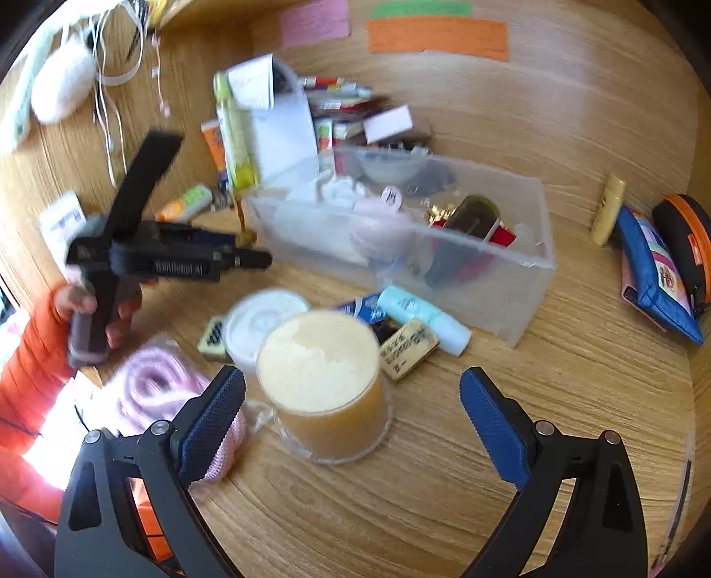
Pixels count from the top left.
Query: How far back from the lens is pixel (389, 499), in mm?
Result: About 112 mm from the camera.
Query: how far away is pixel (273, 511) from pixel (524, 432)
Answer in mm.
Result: It's about 128 mm.
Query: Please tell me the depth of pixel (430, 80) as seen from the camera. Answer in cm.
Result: I'd say 28.8 cm.
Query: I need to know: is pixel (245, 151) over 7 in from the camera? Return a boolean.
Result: True
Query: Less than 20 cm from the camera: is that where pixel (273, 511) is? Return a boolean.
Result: True
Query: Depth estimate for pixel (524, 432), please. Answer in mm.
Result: It's roughly 63 mm from the lens.
